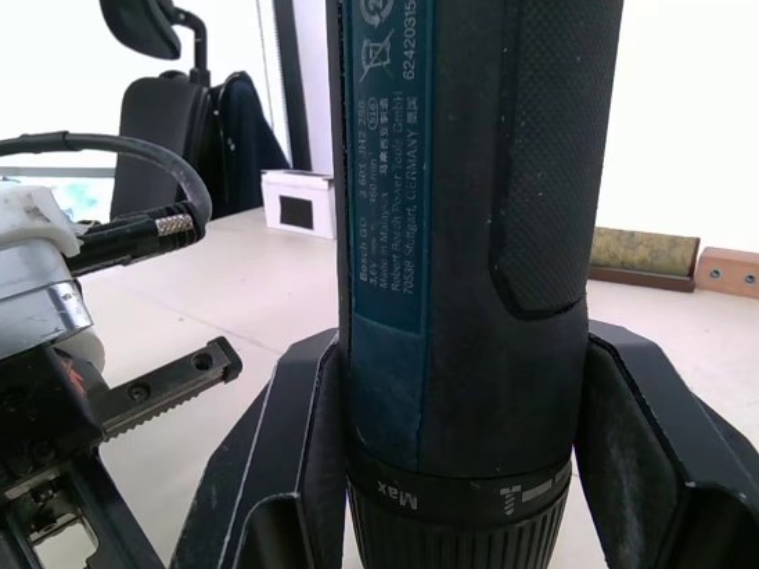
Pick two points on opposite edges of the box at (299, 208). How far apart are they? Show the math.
Actual span ≈ 7.8 cm
Endpoints: (299, 170), (299, 231)
Apparent span = 231 - 170 = 61 px
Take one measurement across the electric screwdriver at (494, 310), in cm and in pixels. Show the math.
Actual span ≈ 3.4 cm
Endpoints: (341, 310), (586, 310)
Apparent span = 586 - 341 = 245 px
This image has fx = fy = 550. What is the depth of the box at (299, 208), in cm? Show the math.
Distance from the camera = focal length × actual span / apparent span = 550 × 7.8 / 61 = 70.3 cm
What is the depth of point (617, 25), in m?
0.065
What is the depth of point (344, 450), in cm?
8.7
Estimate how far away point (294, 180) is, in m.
0.695
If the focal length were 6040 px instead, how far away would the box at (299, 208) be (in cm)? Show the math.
Distance from the camera = focal length × actual span / apparent span = 6040 × 7.8 / 61 = 772.3 cm
